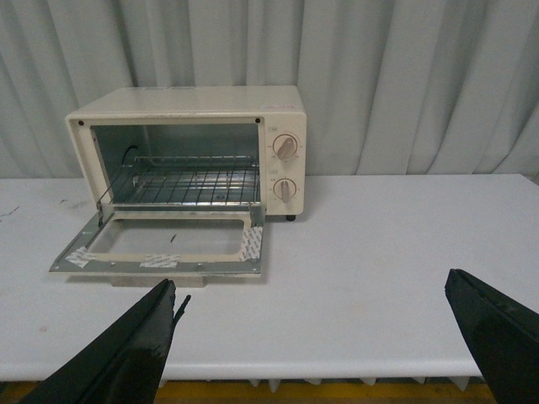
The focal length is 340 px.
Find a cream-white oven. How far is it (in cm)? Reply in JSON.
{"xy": [188, 167], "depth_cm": 70.0}
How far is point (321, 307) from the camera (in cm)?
43.4
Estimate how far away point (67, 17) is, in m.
0.579
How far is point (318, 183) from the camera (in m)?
0.746
